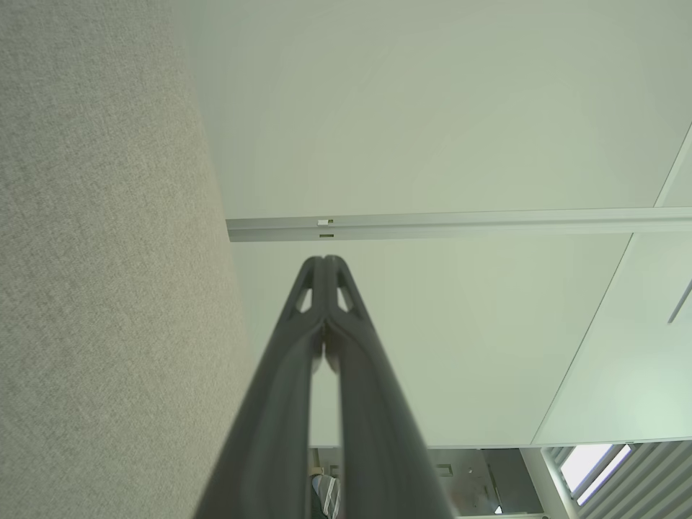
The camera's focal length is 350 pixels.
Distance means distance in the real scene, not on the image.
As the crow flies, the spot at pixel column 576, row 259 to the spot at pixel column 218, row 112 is 854 mm.
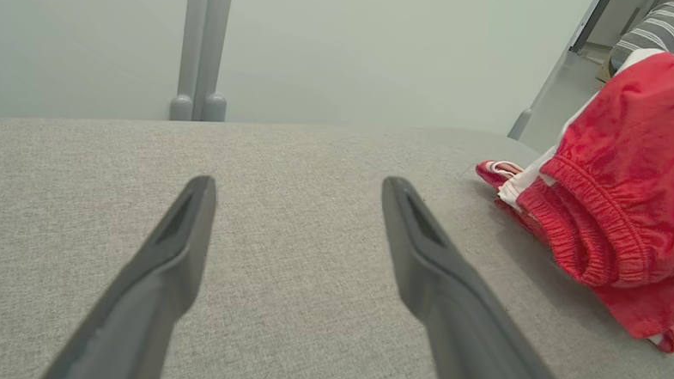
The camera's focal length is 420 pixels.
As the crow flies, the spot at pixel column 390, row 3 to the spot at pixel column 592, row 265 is 618 mm.
